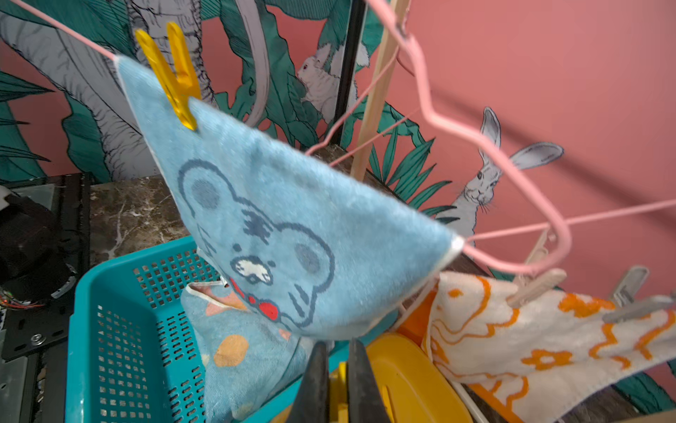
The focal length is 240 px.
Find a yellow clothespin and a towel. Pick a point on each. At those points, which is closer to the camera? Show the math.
Yellow clothespin: pixel (181, 85), depth ≈ 14.8 cm
Towel: pixel (536, 356), depth ≈ 27.8 cm
Compare the depths: 14.8 < 27.8
Answer: yellow clothespin
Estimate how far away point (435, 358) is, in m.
0.334
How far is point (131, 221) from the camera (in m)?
0.490
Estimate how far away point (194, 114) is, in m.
0.157
